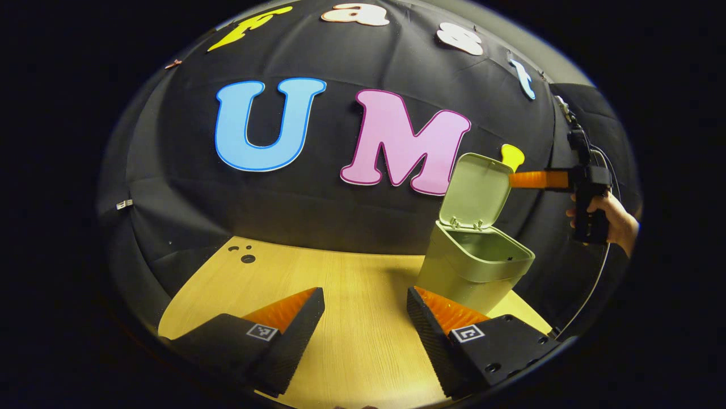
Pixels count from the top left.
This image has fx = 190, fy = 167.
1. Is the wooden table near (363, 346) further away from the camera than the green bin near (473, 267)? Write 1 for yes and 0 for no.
1
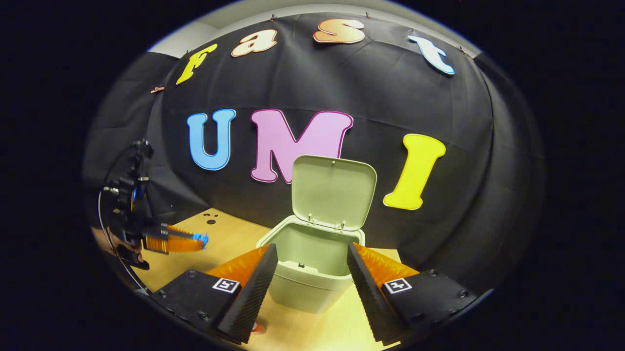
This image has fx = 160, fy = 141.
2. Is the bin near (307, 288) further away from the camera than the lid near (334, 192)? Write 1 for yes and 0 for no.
0
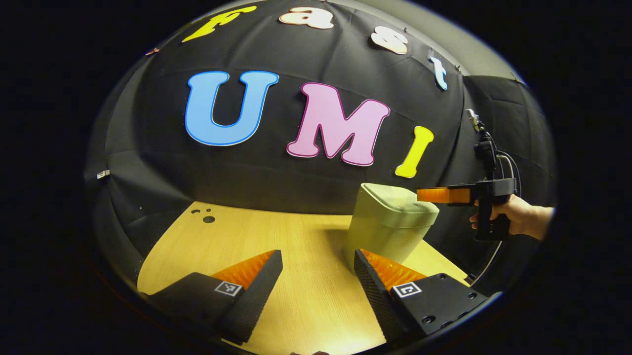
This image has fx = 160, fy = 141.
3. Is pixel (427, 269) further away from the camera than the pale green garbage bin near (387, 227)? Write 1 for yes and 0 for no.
1
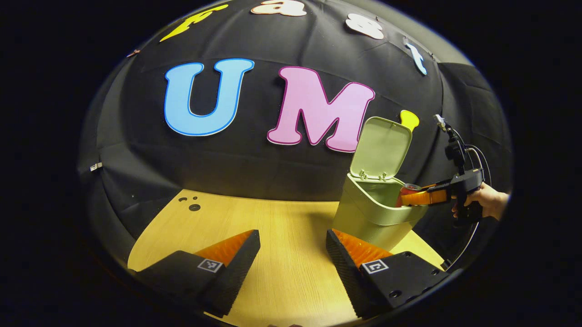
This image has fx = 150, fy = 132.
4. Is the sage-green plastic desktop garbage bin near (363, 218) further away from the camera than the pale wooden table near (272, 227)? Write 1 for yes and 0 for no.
0
